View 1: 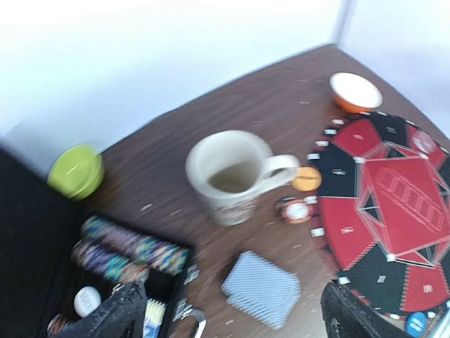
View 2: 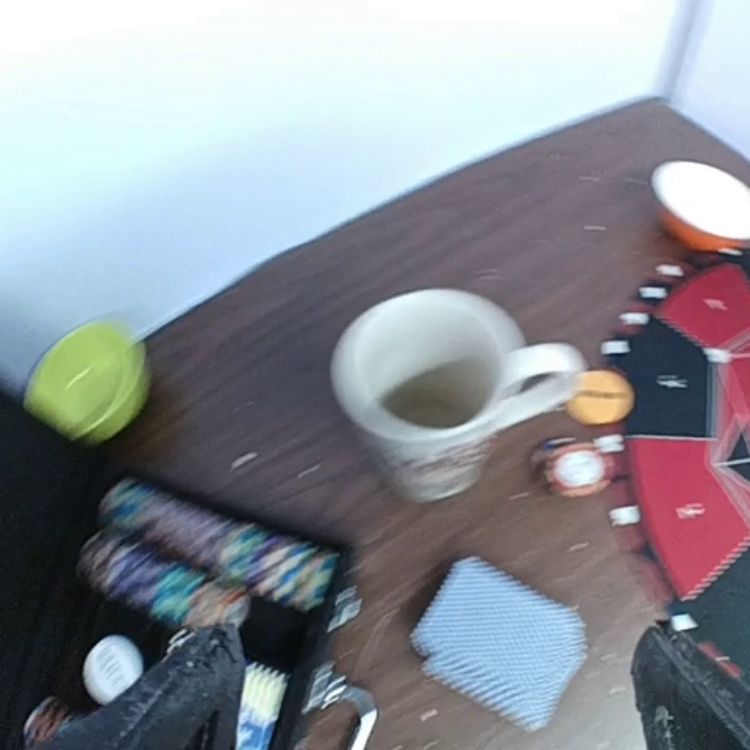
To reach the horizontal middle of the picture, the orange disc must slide left.
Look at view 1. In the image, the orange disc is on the right.
